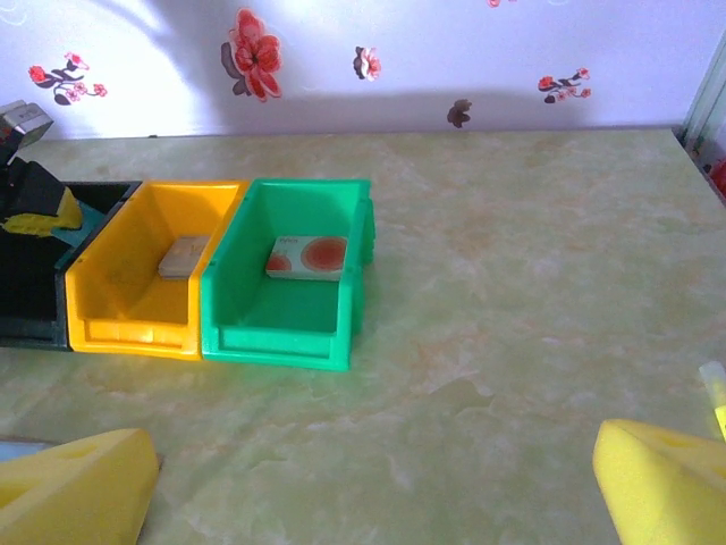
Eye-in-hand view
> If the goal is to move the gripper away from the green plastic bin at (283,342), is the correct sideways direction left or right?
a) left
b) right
b
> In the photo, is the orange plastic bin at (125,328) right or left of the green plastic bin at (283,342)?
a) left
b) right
a
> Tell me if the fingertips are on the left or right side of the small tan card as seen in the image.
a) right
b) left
a
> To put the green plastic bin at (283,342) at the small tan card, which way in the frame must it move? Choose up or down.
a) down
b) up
b
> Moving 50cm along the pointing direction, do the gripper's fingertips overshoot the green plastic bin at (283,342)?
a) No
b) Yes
b
